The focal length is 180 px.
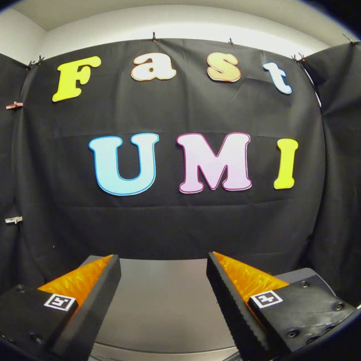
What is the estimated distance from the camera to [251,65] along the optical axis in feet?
2.330

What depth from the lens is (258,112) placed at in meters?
0.729

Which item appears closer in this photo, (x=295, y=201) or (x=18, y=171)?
(x=18, y=171)

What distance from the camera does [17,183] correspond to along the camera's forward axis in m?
0.611

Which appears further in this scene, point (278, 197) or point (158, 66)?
point (278, 197)

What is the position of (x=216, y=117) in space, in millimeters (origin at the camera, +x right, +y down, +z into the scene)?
(156, -300, 708)

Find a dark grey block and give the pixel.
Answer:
(305, 276)

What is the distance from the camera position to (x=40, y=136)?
61.6 centimetres

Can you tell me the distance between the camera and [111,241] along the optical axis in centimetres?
69.3

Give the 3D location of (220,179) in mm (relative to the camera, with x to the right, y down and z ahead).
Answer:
(162, -4, 727)

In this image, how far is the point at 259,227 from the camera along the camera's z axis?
0.763 m

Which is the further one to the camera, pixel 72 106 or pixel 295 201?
pixel 295 201

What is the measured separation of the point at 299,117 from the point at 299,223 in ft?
2.057

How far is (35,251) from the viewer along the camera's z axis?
2.104 feet

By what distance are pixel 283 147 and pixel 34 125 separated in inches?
45.77

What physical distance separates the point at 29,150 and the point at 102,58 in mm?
603

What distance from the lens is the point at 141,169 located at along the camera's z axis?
0.689 meters

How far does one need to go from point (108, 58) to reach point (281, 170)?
1.001m
